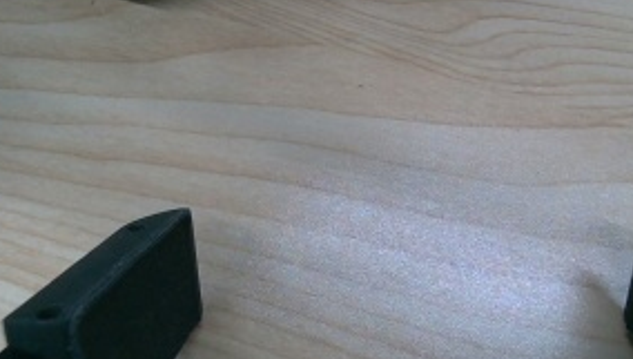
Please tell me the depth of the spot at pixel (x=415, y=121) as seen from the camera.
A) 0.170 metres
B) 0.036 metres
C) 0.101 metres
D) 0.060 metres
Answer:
C
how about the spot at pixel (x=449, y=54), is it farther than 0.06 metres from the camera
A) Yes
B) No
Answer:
A
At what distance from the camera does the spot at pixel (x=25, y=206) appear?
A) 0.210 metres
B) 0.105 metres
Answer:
B
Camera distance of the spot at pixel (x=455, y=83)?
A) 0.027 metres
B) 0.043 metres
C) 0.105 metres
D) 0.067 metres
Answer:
C
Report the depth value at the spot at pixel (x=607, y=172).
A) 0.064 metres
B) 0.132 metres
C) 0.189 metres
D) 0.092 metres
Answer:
D
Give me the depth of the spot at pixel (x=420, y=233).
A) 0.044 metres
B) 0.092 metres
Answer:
B
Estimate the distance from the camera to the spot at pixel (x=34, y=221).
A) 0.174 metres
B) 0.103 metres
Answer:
B
